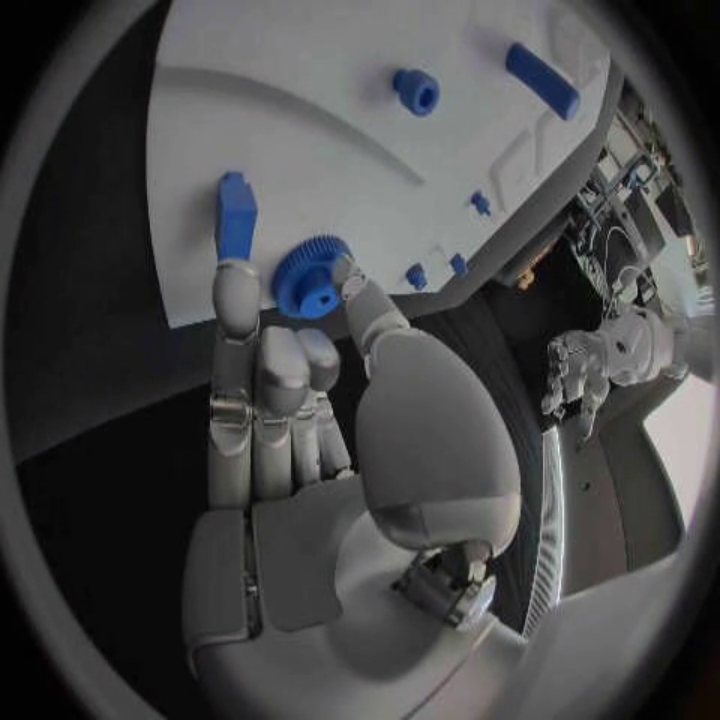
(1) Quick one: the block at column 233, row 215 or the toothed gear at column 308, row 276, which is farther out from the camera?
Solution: toothed gear
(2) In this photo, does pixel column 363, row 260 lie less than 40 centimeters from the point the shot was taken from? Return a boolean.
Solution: true
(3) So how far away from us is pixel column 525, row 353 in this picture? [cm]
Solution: 184.1
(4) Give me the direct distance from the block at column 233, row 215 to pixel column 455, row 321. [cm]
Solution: 142.1
